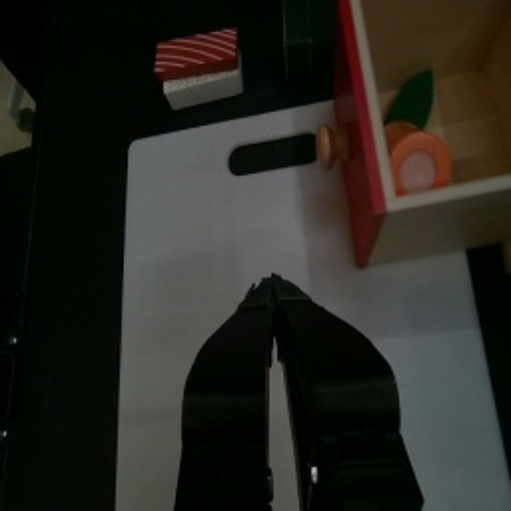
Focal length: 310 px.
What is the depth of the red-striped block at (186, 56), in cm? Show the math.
True span ≈ 7.3 cm
Opposite edges: (157, 61), (236, 48)
Span in pixels = sqrt((236 - 157)^2 + (61 - 48)^2) = 80 px
Distance = focal length * true span / span in pixels = 310 * 7.3 / 80 = 28.3 cm
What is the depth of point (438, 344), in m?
0.212
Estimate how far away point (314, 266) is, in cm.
24.1
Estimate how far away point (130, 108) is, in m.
0.316
